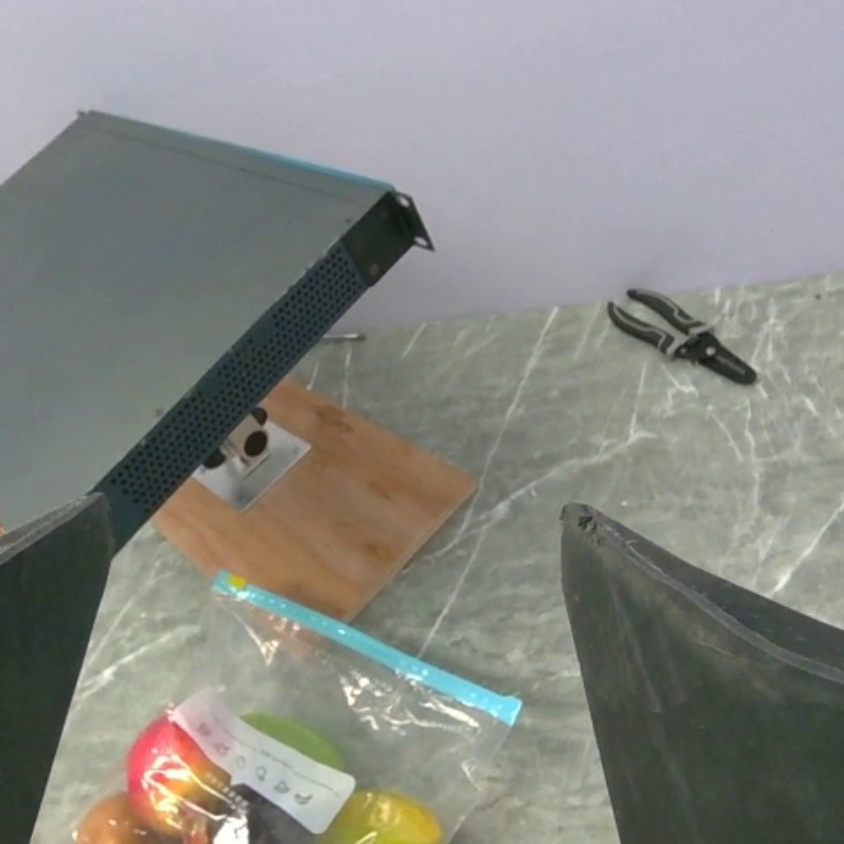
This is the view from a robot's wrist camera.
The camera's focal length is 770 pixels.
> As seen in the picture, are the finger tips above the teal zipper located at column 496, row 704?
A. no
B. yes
B.
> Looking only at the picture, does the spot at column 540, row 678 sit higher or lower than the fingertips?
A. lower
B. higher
A.
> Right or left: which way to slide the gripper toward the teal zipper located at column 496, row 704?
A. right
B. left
A.
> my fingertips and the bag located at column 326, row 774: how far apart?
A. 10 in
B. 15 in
B.
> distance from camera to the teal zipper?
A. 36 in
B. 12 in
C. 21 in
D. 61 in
C.
